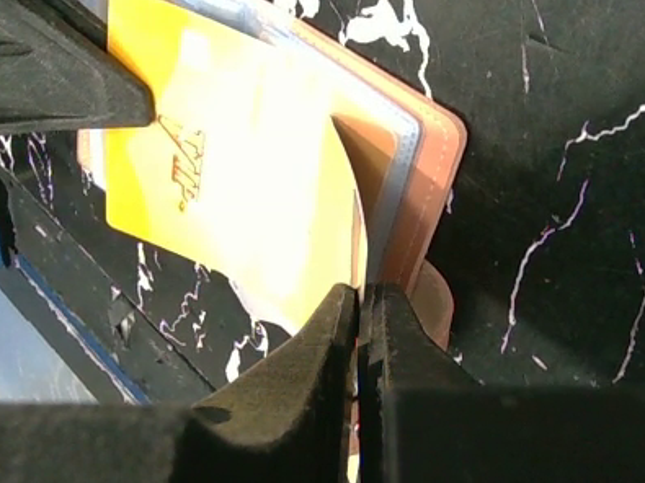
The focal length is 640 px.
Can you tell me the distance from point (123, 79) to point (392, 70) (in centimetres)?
8.2

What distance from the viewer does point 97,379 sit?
0.41m

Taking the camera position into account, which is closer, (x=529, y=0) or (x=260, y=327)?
(x=529, y=0)

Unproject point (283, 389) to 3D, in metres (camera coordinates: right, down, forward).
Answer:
(-0.005, 0.019, 0.086)

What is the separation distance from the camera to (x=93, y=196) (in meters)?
0.30

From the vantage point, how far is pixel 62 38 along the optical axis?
179 millimetres

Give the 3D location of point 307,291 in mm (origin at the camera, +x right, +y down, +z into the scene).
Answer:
(-4, 15, 197)

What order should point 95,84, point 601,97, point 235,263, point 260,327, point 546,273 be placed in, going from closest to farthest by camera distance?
point 601,97 → point 546,273 → point 95,84 → point 235,263 → point 260,327

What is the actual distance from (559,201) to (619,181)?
0.048 ft

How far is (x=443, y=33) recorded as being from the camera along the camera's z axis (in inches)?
5.39

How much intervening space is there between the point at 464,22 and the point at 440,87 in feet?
0.05

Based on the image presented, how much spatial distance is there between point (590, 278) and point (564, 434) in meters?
0.11

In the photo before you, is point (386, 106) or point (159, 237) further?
point (159, 237)

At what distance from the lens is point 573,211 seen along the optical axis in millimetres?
130

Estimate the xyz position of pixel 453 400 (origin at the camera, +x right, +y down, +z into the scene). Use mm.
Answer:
(8, 9, 37)

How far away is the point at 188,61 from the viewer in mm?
181

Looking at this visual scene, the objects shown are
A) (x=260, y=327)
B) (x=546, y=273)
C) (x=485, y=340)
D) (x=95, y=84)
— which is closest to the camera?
(x=546, y=273)

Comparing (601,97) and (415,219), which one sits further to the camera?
(415,219)

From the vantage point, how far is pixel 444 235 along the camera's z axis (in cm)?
16.0

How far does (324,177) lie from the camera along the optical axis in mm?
172

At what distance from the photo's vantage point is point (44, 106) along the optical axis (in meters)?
0.19

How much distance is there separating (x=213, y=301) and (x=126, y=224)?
5.0cm

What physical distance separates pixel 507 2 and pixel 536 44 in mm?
10
